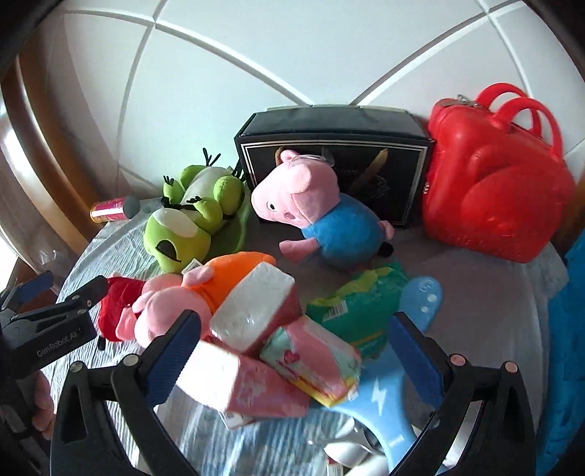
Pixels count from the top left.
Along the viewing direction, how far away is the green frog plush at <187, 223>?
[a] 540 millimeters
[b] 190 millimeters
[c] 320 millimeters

c

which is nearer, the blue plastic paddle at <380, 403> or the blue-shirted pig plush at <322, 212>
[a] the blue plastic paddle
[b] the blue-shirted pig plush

a

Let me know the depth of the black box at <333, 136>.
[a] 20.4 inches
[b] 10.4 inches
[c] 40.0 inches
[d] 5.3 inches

b

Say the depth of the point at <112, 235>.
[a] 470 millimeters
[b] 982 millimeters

a

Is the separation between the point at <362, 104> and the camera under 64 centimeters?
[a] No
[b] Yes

b

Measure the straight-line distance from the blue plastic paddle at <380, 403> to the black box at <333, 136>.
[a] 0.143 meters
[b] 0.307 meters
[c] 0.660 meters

b

